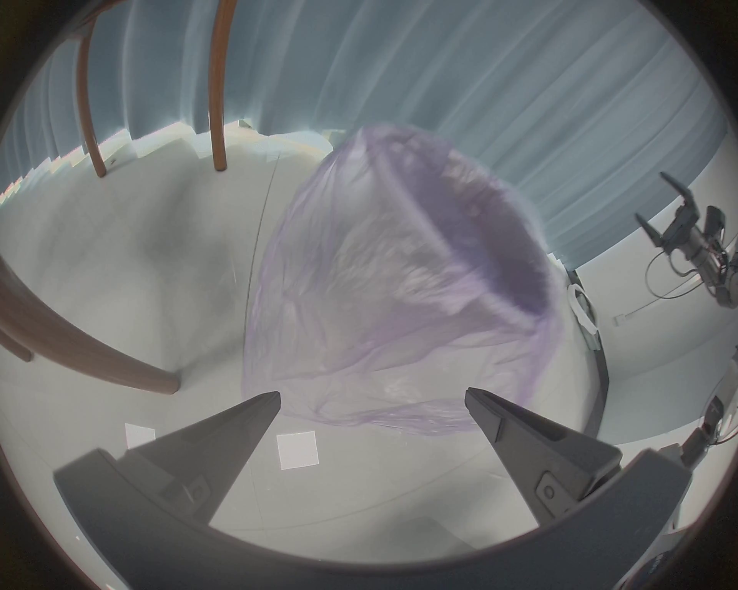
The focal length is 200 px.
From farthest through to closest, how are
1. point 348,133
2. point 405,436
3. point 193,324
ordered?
point 348,133 > point 405,436 > point 193,324

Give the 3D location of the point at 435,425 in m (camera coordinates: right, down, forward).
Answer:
(0.115, 0.232, 0.308)

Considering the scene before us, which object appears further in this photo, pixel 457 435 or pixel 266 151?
pixel 266 151

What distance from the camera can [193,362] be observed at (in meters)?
0.203

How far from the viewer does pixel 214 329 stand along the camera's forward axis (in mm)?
234

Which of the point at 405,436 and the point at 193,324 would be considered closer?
the point at 193,324

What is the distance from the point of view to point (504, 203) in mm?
220

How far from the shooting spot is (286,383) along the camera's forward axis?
0.252 meters

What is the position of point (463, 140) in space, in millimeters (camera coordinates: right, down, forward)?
(296, -498, 498)

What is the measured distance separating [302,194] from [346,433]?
1.529ft

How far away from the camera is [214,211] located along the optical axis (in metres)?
0.297

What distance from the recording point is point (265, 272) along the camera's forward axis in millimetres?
303

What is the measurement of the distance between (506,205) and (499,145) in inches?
18.37

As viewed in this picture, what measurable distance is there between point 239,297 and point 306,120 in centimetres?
50.0

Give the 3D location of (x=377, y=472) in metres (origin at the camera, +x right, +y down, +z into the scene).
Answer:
(0.010, 0.268, 0.238)

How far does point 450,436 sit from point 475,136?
800mm

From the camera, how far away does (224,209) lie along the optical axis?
0.308 m

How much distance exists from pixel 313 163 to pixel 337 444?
0.625 metres

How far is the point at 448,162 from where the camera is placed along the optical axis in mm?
217

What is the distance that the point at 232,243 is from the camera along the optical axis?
29.3cm

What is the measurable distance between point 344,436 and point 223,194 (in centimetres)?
49.4

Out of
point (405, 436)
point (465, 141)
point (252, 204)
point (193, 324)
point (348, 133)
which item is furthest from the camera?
point (465, 141)

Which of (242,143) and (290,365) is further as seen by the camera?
(242,143)
